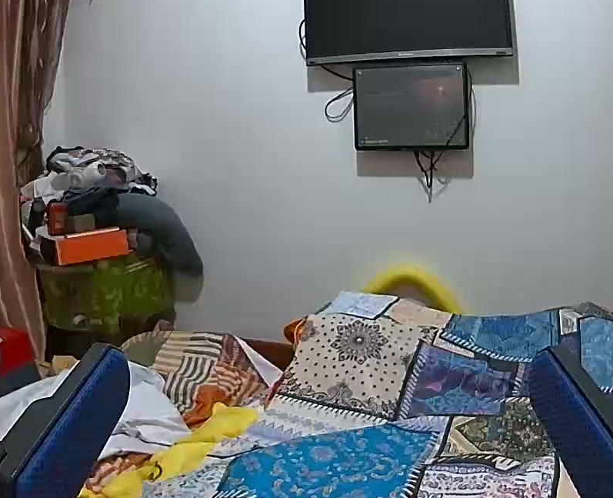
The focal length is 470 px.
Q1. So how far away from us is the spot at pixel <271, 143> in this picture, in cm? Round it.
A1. 180 cm

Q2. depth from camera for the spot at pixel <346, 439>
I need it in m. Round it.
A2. 0.62 m

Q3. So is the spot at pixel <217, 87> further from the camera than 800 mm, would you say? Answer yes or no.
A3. yes

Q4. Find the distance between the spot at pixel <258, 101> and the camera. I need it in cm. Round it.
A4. 179 cm

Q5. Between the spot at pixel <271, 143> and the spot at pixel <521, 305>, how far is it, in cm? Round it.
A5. 112 cm

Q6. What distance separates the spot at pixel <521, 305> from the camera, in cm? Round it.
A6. 159 cm

